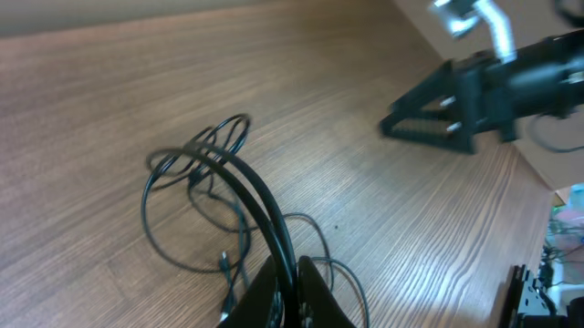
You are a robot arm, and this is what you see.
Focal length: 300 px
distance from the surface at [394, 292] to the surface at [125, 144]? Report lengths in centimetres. 42cm
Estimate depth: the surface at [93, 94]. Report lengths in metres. 0.35m
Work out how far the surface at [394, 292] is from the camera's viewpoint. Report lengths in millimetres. 433mm
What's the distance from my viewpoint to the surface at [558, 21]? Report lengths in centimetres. 69cm
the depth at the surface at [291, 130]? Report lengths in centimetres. 47cm
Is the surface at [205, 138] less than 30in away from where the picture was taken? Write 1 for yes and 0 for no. 1
